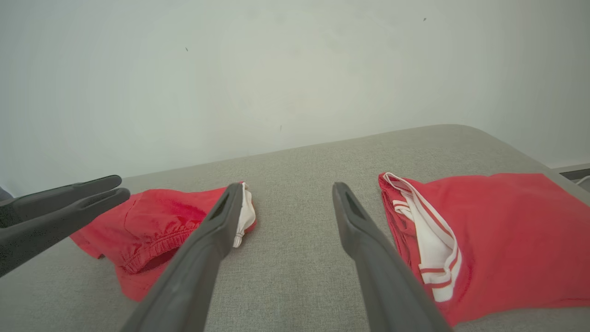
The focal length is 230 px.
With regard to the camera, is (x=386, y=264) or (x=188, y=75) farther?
(x=188, y=75)

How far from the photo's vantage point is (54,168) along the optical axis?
72.3 cm

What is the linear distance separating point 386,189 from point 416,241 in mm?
75

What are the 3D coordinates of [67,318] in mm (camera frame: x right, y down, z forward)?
(-251, 170, 231)

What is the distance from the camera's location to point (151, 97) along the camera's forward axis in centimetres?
59.7

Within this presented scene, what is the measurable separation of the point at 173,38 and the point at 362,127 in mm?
528

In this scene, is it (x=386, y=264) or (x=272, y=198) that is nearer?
(x=386, y=264)

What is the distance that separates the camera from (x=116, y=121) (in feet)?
2.077

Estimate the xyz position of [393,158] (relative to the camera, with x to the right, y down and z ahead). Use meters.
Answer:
(0.167, -0.011, 0.374)

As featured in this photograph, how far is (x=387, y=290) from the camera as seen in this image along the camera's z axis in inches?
2.51

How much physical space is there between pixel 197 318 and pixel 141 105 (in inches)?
27.76

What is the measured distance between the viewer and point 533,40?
50.4cm

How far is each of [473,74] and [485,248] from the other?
54.7 centimetres

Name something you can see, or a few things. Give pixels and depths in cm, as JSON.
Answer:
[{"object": "garment", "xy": [156, 216], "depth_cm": 26.9}]

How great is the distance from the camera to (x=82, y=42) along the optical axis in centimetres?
53.5

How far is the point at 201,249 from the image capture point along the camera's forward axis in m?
0.070

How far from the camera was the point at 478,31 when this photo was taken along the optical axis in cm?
50.2

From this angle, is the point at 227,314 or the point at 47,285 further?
the point at 47,285
